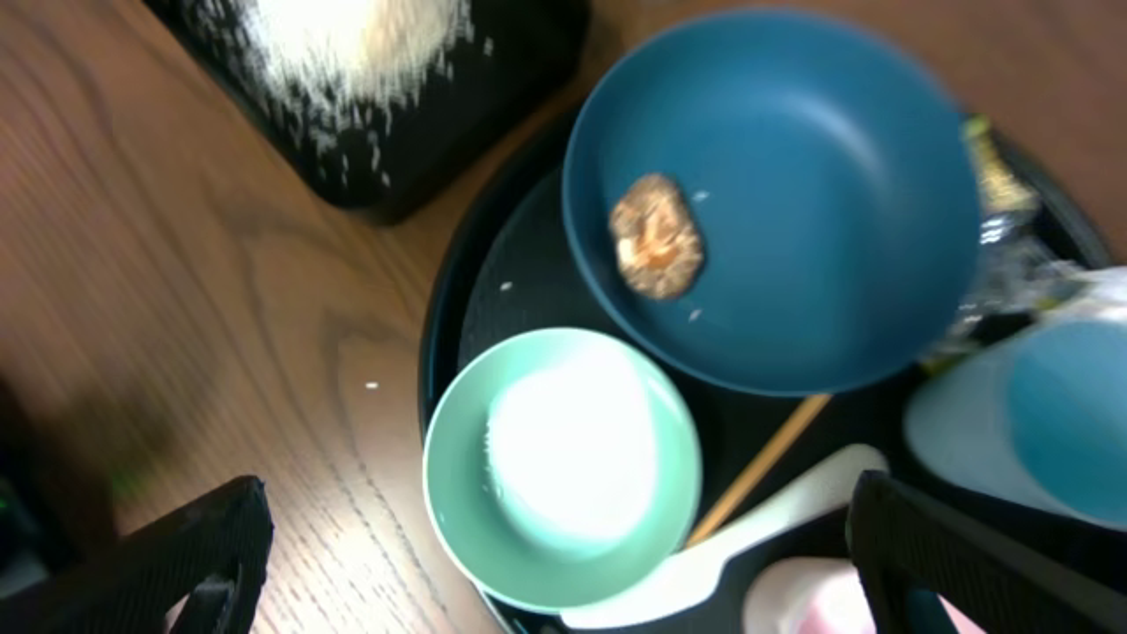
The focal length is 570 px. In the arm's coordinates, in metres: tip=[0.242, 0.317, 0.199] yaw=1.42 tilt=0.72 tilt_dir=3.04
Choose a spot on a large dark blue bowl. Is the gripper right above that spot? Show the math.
Large dark blue bowl: pixel (773, 194)
Going straight down, the gripper lands at: (575, 499)
Offset right in the image: about 0.114 m
Offset up in the image: about 0.165 m
Image right, in the arm's axes = (cos(yaw), sin(yaw)) = (cos(1.42), sin(1.42)) = (0.150, 0.989)
Image up, in the arm's axes = (-sin(yaw), cos(yaw)) = (-0.989, 0.150)
Move = offset right * image right + offset up * image up = 0.114 * (0.150, 0.989) + 0.165 * (-0.989, 0.150) = (-0.146, 0.137) m
Goal = tip + move = (0.242, 0.317) + (-0.146, 0.137) = (0.096, 0.454) m
Distance to move = sqrt((-0.146)^2 + 0.137^2) = 0.200 m
Lined up (within 0.02 m)? 0.200 >= 0.02, so no
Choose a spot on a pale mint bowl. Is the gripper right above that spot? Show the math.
Pale mint bowl: pixel (564, 462)
Going straight down, the gripper lands at: (575, 499)
Offset right in the image: about -0.006 m
Offset up in the image: about 0.017 m
Image right, in the arm's axes = (cos(yaw), sin(yaw)) = (cos(1.42), sin(1.42)) = (0.150, 0.989)
Image up, in the arm's axes = (-sin(yaw), cos(yaw)) = (-0.989, 0.150)
Move = offset right * image right + offset up * image up = -0.006 * (0.150, 0.989) + 0.017 * (-0.989, 0.150) = (-0.018, -0.003) m
Goal = tip + move = (0.242, 0.317) + (-0.018, -0.003) = (0.224, 0.314) m
Distance to move = sqrt((-0.018)^2 + (-0.003)^2) = 0.018 m
Lined up (within 0.02 m)? 0.018 < 0.02, so yes
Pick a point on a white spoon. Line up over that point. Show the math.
White spoon: pixel (773, 518)
Going straight down, the gripper lands at: (575, 499)
Offset right in the image: about 0.099 m
Offset up in the image: about -0.009 m
Image right, in the arm's axes = (cos(yaw), sin(yaw)) = (cos(1.42), sin(1.42)) = (0.150, 0.989)
Image up, in the arm's axes = (-sin(yaw), cos(yaw)) = (-0.989, 0.150)
Move = offset right * image right + offset up * image up = 0.099 * (0.150, 0.989) + (-0.009) * (-0.989, 0.150) = (0.024, 0.097) m
Goal = tip + move = (0.242, 0.317) + (0.024, 0.097) = (0.266, 0.414) m
Distance to move = sqrt(0.024^2 + 0.097^2) = 0.100 m
Lined up already (within 0.02 m)? 0.100 >= 0.02, so no
